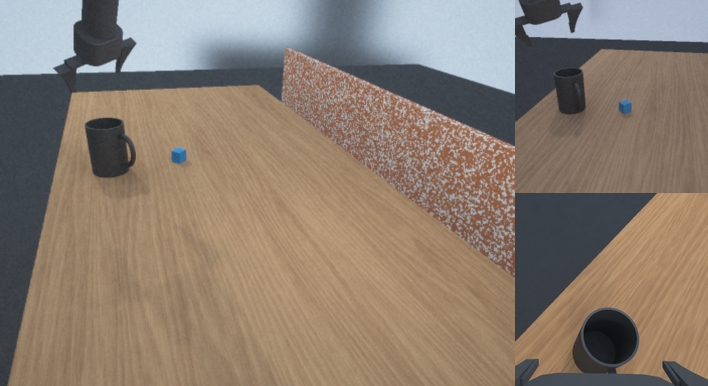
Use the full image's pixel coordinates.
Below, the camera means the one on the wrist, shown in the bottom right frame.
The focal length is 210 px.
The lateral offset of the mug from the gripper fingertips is 0.8 cm to the right.
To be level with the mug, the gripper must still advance 20.3 cm.
